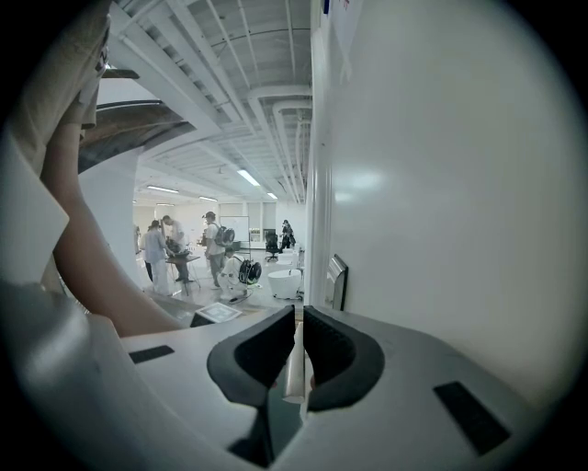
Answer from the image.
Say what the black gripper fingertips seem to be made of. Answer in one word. Rubber
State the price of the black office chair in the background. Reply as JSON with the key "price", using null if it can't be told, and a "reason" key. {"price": null, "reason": "The price can't be told from the photo."}
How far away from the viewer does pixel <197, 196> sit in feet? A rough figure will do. 12 ft.
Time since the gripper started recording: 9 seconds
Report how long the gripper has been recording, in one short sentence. The gripper has been recording for 9 seconds.
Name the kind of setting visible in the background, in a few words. A large white indoor workspace
